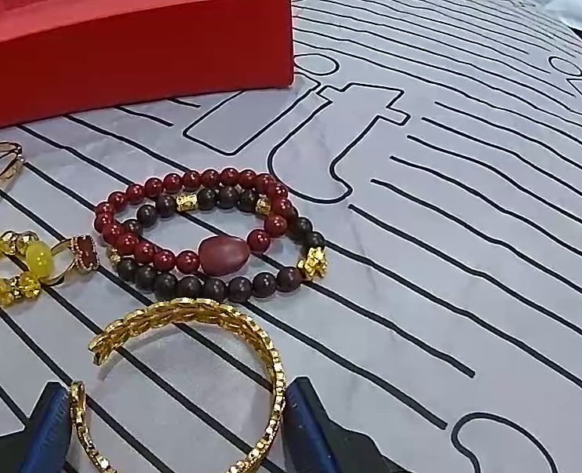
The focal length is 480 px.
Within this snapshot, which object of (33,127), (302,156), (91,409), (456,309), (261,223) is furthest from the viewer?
(33,127)

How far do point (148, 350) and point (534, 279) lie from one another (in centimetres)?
13.4

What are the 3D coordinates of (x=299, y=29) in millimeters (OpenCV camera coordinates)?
(10, -131, 291)

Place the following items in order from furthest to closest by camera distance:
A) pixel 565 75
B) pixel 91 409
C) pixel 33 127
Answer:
1. pixel 565 75
2. pixel 33 127
3. pixel 91 409

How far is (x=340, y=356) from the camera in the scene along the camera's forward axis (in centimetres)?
13.9

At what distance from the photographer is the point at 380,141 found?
0.682 feet

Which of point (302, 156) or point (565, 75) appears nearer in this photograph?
point (302, 156)

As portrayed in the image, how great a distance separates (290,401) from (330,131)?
132 millimetres

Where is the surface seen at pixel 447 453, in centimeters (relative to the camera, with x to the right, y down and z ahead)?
(4.5, 5.7, 11.8)

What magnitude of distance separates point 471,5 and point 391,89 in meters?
0.180

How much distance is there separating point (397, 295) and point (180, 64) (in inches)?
5.74

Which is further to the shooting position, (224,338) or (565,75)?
(565,75)

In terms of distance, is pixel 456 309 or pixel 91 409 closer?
pixel 91 409

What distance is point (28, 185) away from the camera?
19.0cm

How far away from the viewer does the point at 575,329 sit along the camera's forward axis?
0.145m

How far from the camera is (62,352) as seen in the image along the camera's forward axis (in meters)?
0.137

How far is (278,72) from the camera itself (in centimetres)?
22.8

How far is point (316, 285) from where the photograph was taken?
0.515ft

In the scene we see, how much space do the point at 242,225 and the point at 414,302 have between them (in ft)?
0.219

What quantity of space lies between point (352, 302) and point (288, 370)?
0.031m

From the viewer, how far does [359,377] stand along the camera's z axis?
134 millimetres

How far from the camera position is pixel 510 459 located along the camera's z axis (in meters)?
0.117

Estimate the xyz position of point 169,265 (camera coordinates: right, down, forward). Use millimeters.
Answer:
(-39, 9, 153)
